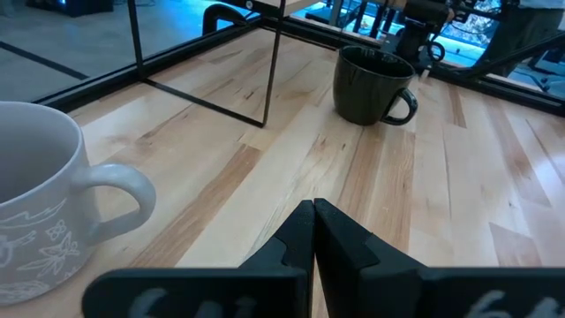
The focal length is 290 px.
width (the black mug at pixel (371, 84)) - 10 cm
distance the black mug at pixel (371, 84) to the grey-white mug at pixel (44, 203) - 35 cm
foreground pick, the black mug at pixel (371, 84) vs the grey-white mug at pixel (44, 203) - the grey-white mug
